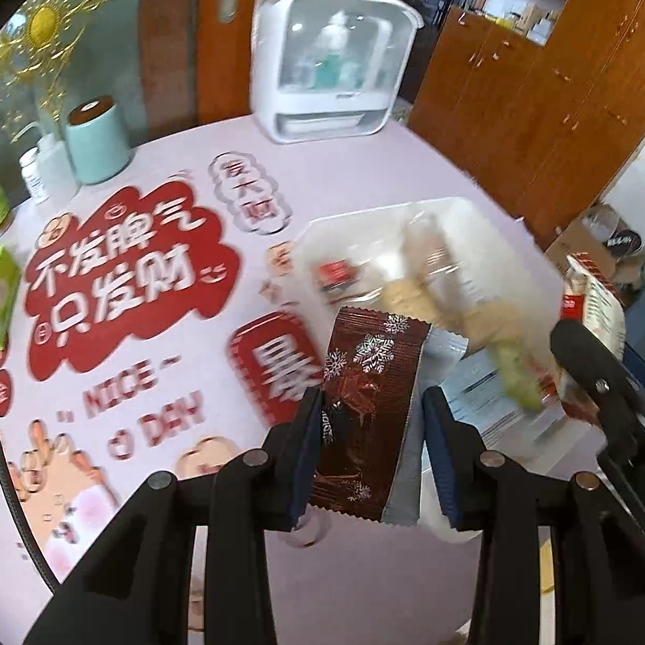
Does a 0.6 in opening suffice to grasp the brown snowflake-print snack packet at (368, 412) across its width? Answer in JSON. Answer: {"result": false}
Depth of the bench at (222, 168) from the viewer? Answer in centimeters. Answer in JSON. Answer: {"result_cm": 45.6}
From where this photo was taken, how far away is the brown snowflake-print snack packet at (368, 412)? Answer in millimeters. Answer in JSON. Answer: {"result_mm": 107}
